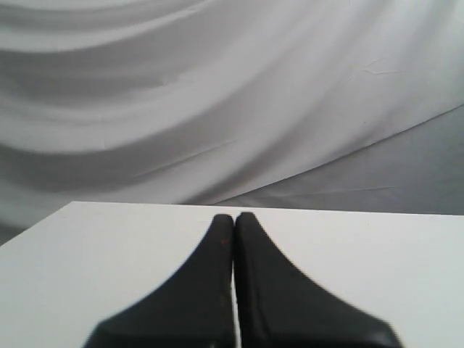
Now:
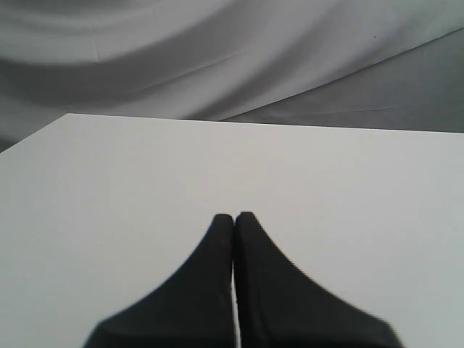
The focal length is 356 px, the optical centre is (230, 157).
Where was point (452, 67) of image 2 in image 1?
[443, 148]
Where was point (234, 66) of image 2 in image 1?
[234, 150]
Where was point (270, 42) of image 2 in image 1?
[267, 128]
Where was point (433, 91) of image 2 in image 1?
[427, 171]
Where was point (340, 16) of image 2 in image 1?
[331, 104]
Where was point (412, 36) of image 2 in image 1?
[401, 120]
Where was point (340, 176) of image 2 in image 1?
[342, 263]
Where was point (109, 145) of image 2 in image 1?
[111, 234]
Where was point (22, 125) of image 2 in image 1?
[25, 210]
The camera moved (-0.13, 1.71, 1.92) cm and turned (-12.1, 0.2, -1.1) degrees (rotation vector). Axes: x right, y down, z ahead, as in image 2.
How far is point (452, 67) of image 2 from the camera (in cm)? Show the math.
Same point in image 1: (443, 148)
Lens distortion: small
With the camera's turn undone = (443, 148) rotated by (12.1, -0.2, 1.1) degrees = (448, 76)
Shift in y = 76 - 67 = 9 px, too small to triangulate
Depth ≈ 109.7 cm
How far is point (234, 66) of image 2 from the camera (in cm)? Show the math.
Same point in image 1: (234, 150)
Lens distortion: small
With the camera's turn undone = (234, 150) rotated by (12.1, -0.2, 1.1) degrees = (234, 73)
Shift in y = 73 - 66 = 7 px, too small to triangulate
Depth ≈ 117.3 cm
